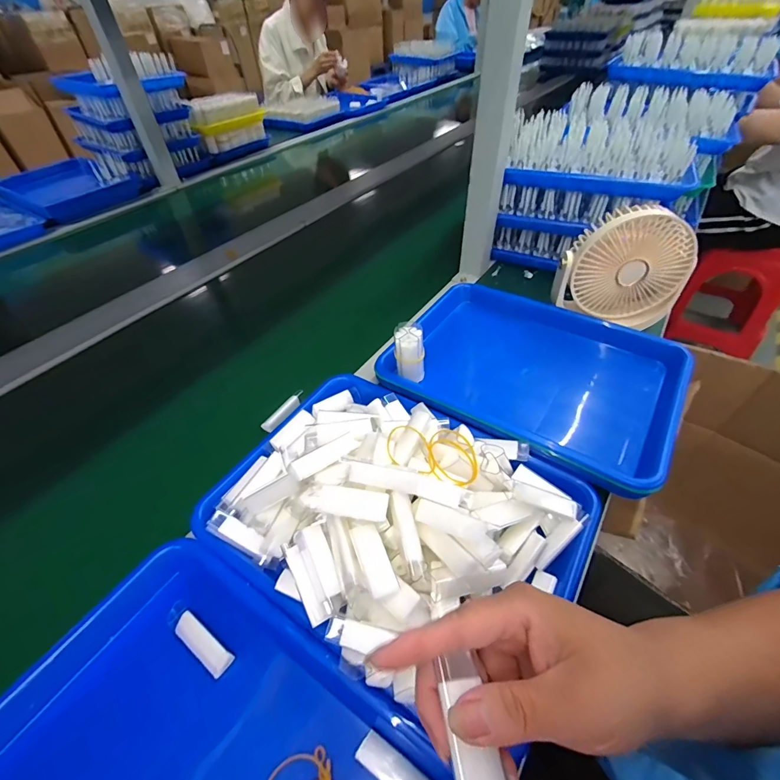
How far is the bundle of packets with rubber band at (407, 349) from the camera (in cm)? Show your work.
Edges: (408, 322), (410, 380)
Real size ≈ 7.2 cm
Size in the image = sqrt((410 - 408)^2 + (380 - 322)^2) = 58 px
Focal length ≈ 390 px
Depth = focal length * real size / size in the image = 390 * 7.2 / 58 = 48.4 cm
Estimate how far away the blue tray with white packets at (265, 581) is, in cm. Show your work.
Edges: (248, 452), (573, 599)
Real size ≈ 32.5 cm
Size in the image = sqrt((573 - 248)^2 + (599 - 452)^2) = 357 px
Depth = focal length * real size / size in the image = 390 * 32.5 / 357 = 35.5 cm
